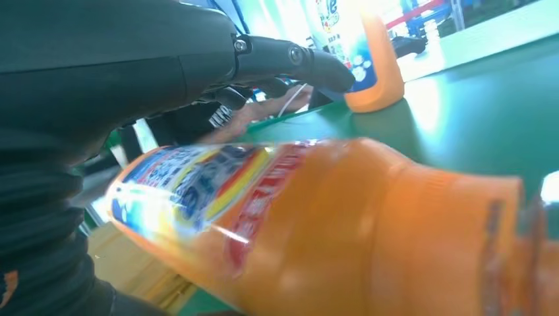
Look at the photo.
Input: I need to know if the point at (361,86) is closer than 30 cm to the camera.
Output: no
